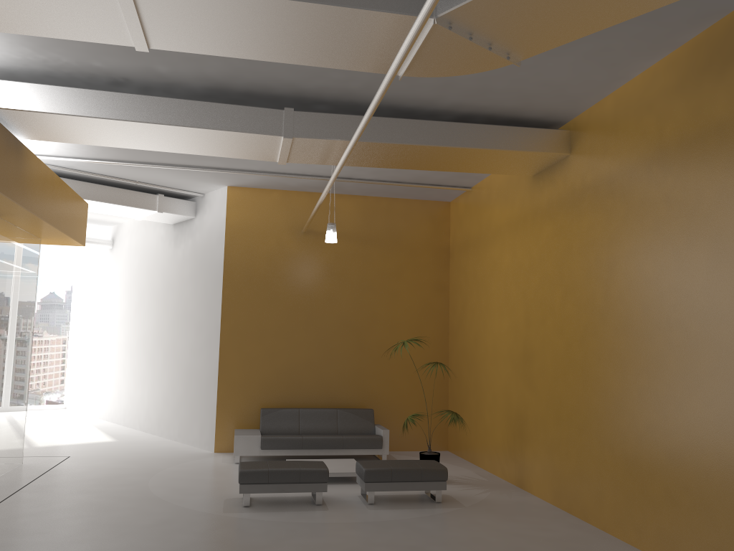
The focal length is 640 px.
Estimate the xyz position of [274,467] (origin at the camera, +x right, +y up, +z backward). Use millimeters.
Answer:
(-1042, -2169, -7190)

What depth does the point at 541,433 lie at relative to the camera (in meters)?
7.85

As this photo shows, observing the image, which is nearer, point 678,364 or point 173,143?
point 678,364

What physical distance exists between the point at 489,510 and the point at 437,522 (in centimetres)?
85

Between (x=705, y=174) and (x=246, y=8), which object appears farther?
(x=705, y=174)

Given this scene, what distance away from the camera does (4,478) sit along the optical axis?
8.17 m

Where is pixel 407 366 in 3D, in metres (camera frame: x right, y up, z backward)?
(0.72, -1.61, -11.29)

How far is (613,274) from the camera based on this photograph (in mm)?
6484

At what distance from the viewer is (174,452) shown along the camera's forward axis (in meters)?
10.4

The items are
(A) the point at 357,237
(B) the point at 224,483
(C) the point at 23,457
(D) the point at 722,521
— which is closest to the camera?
(D) the point at 722,521

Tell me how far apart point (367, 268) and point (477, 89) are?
5.15 metres

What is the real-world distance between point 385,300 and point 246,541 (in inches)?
237

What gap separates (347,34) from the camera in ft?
15.6

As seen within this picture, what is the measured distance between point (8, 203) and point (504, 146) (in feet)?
18.4

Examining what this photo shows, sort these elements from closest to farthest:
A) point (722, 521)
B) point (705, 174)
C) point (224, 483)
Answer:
1. point (722, 521)
2. point (705, 174)
3. point (224, 483)

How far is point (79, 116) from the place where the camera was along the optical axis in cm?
642

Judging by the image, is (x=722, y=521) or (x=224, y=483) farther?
(x=224, y=483)

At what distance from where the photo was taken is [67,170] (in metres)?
10.1

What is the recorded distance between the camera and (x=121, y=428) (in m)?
13.1

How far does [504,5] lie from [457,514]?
5166 millimetres

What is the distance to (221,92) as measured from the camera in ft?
22.7

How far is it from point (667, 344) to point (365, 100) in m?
3.94

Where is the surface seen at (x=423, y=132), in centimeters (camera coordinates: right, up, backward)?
(63, 160, -712)
